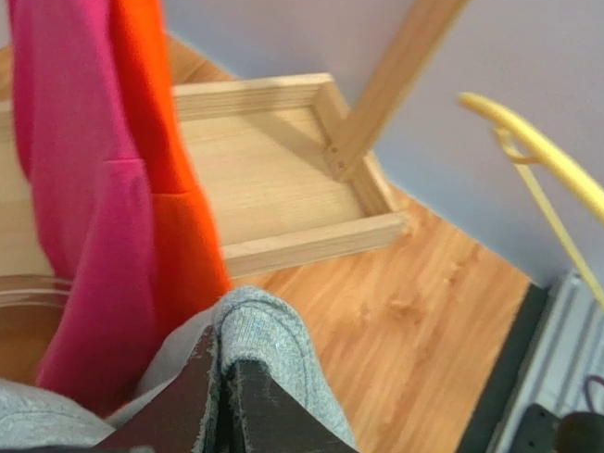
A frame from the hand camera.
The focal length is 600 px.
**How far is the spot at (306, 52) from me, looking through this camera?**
79.2 cm

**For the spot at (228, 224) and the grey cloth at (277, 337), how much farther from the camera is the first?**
54.9 cm

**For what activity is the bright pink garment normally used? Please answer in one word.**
Wearing

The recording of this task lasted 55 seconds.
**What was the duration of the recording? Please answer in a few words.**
55 seconds

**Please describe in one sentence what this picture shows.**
A gripper is at a piece of grey fabric, with pink and orange garments hanging beside a light wooden frame that stands on a wood-patterned floor.

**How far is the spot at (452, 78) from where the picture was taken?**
70.6 cm

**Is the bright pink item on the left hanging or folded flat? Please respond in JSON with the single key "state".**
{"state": "hanging"}

